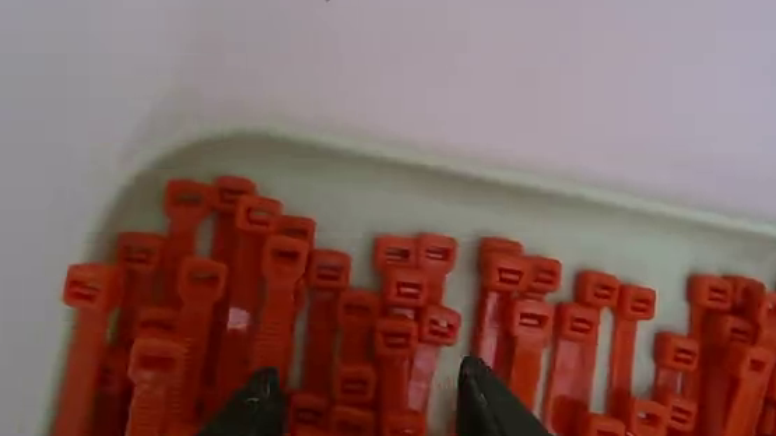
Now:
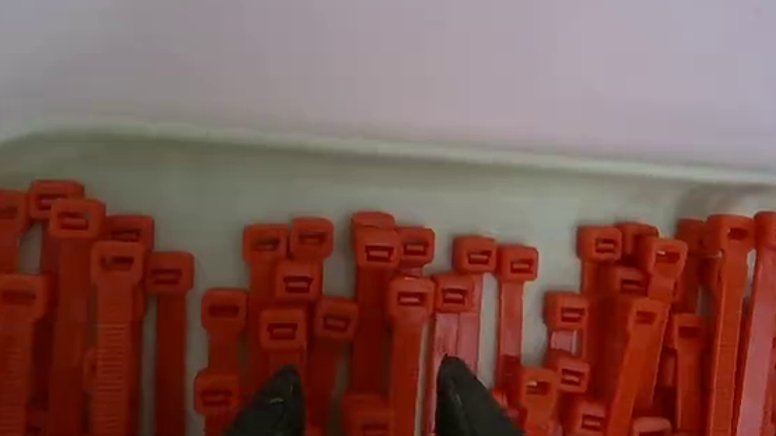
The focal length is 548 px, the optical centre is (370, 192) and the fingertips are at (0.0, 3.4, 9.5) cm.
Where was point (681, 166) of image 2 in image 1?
out of view
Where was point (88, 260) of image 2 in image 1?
[261, 253]
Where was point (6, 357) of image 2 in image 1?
[189, 332]
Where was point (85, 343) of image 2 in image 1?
[251, 328]
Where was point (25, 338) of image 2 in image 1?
[206, 318]
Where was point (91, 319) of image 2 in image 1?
[259, 306]
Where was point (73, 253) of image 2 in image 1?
[249, 245]
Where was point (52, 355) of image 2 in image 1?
[220, 336]
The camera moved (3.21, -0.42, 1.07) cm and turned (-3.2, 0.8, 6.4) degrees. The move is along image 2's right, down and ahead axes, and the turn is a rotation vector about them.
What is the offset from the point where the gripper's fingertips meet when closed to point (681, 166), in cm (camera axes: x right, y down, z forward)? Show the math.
Same point in image 1: out of view, so can't triangulate
Estimated depth ≈ 13.1 cm
Right of the camera = (x − centre x) × depth ÷ focal length = (681 − 370) × 13.1 ÷ 548 = 7.4 cm
Down from the camera = (y − centre y) × depth ÷ focal length = (166 − 192) × 13.1 ÷ 548 = -0.6 cm
Offset = (right, down, depth) − fingertips = (7.4, -0.6, 13.1) − (0.0, 3.4, 9.5) = (7.4, -4.0, 3.6) cm
Between the fingers? no
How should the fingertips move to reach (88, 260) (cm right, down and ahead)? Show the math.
Same point in image 1: (261, 253)
Lens distortion: small
Without the rotation = (261, 253) rotated by (3.2, -0.8, -6.4) degrees = (259, 235)
Parallax in x = 259 − 88 = 171 px
Pixels from centre = 259 − 370 = -111 px
Depth = (focal length × move right − pixels from centre × move ahead) ÷ parallax = (548 × 3.21 − (-111) × 1.07) ÷ 171 = (1759.08 − (-118.77)) ÷ 171 = 1877.85 ÷ 171 = 11.0 cm
Right of the camera = (x − centre x) × depth ÷ focal length = (88 − 370) × 11.0 ÷ 548 = -5.7 cm
Down from the camera = (y − centre y) × depth ÷ focal length = (260 − 192) × 11.0 ÷ 548 = 1.4 cm
Offset = (right, down, depth) − fingertips = (-5.7, 1.4, 11.0) − (0.0, 3.4, 9.5) = (-5.7, -2.0, 1.5) cm
Between the fingers? no
